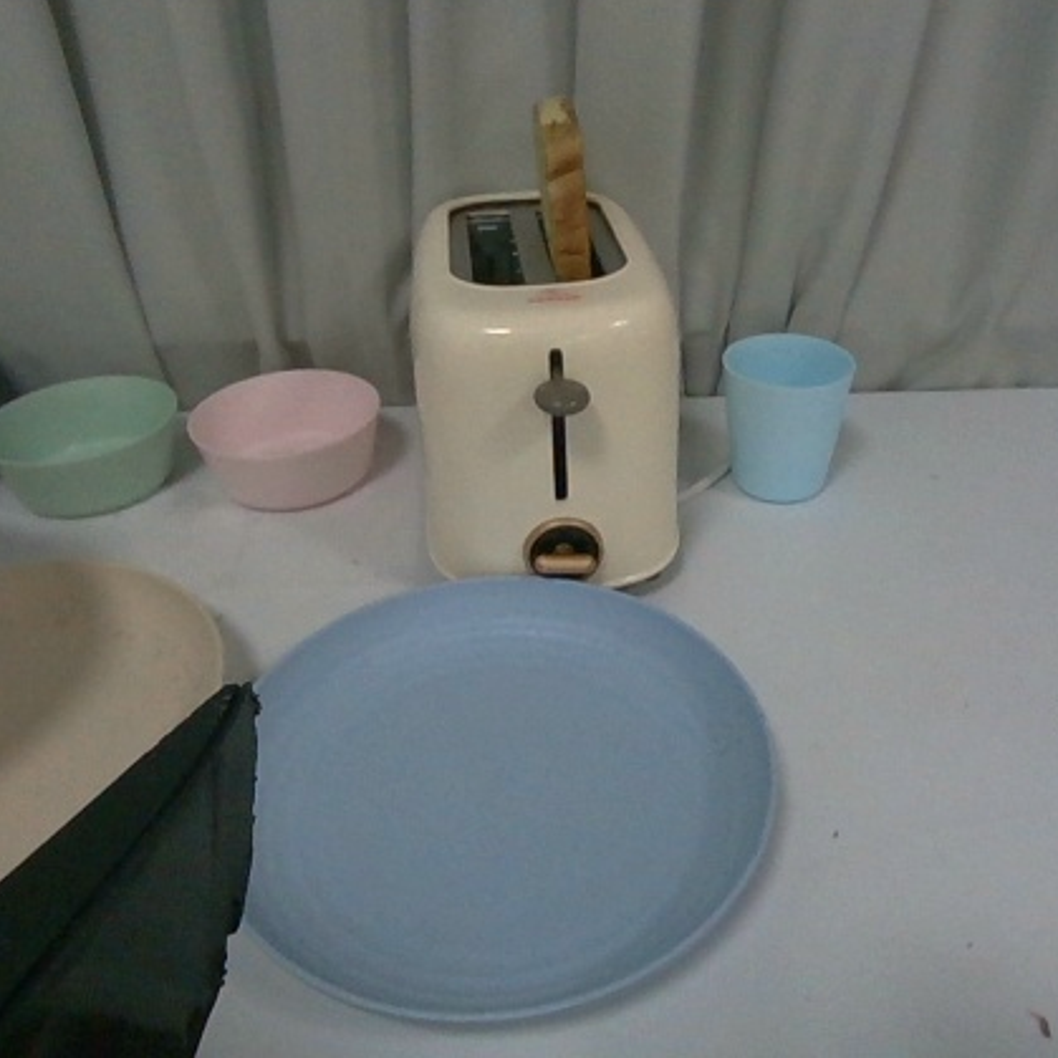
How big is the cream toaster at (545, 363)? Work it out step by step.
Real span ≈ 18.1 cm
Edge pixels: (545, 243), (545, 574)
Span in the image = 574 − 243 = 331 px
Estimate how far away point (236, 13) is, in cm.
58.0
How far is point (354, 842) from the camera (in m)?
0.400
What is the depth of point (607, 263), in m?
0.525
